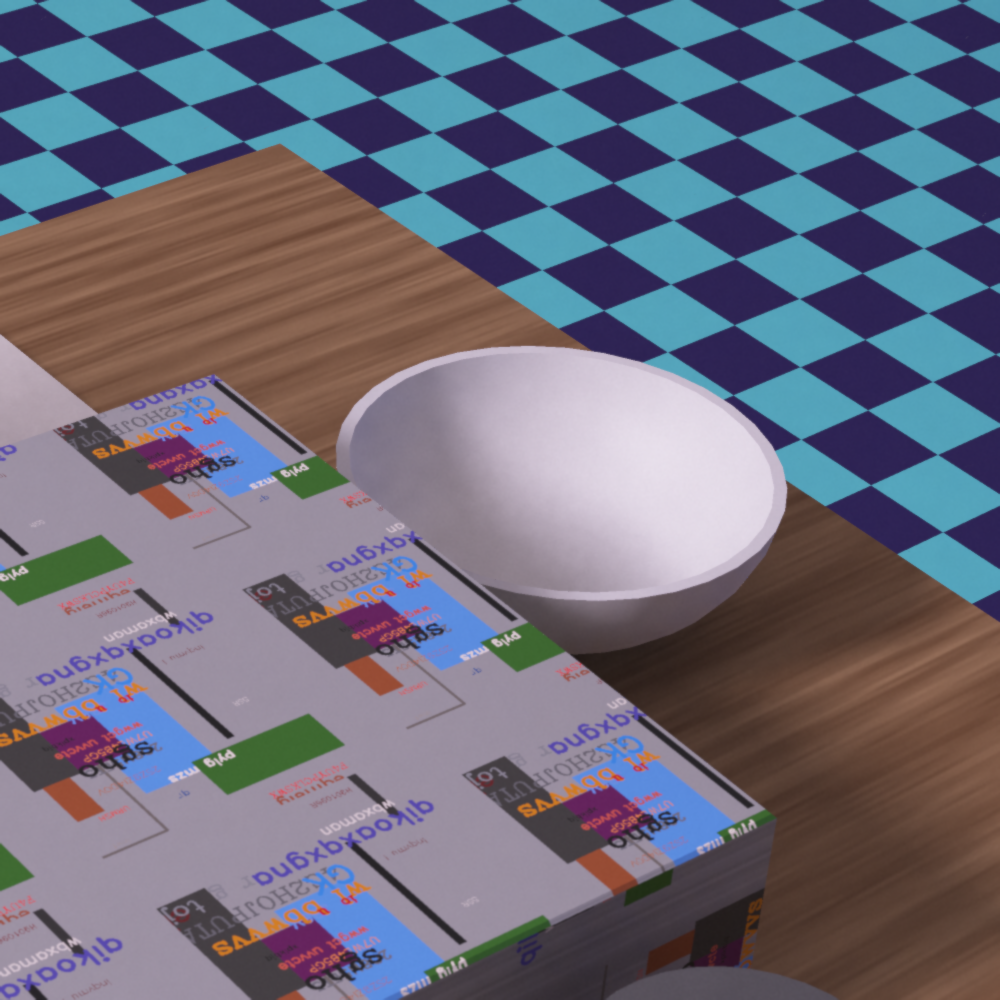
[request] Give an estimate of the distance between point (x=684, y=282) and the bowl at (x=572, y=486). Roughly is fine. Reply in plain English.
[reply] A straight line from point (x=684, y=282) to the bowl at (x=572, y=486) would be 151 cm long.
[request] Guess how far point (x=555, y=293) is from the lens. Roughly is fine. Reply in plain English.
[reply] Point (x=555, y=293) appears at a camera distance of 234 cm.
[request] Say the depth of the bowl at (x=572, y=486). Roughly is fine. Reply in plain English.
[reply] In camera coordinates, the bowl at (x=572, y=486) has a depth of 87 cm.
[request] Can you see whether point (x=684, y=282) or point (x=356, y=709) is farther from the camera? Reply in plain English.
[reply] In terms of distance to the camera, between point (x=684, y=282) and point (x=356, y=709) the larger belongs to point (x=684, y=282).
